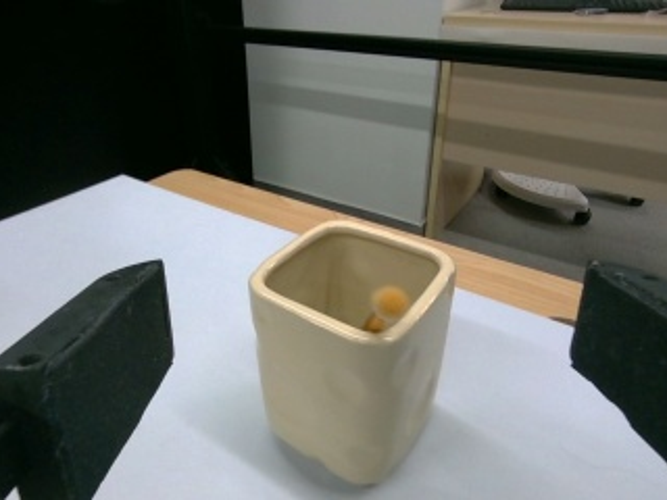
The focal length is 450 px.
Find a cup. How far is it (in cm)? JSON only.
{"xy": [347, 378], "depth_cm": 18.6}
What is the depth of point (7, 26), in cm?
108.6
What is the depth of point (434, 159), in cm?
142.4
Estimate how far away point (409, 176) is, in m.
1.493
